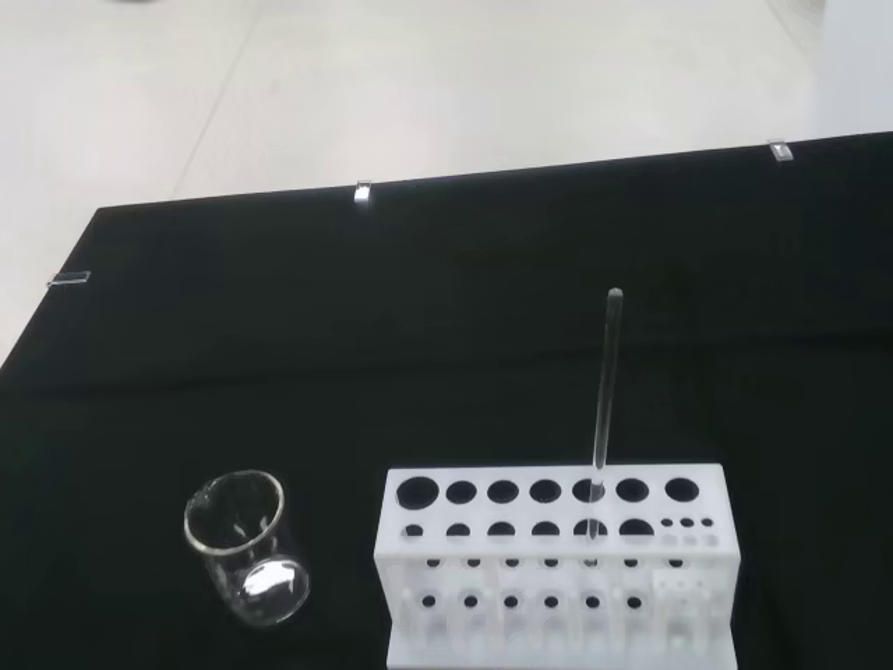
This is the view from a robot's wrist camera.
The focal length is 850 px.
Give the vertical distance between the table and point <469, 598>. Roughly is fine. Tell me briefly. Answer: It's 4 centimetres up.
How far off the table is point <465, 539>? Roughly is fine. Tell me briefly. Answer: It's 9 centimetres up.
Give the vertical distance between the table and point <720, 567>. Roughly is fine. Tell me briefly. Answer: It's 7 centimetres up.
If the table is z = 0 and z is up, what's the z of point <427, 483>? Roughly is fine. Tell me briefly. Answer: It's 9 centimetres up.
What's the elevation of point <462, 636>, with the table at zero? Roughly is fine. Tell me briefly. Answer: It's 2 centimetres up.
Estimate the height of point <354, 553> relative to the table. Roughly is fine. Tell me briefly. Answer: It's 0 centimetres up.
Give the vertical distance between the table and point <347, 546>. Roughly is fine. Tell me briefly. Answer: It's 0 centimetres up.
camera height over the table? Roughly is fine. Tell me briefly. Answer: The camera is at 55 centimetres.
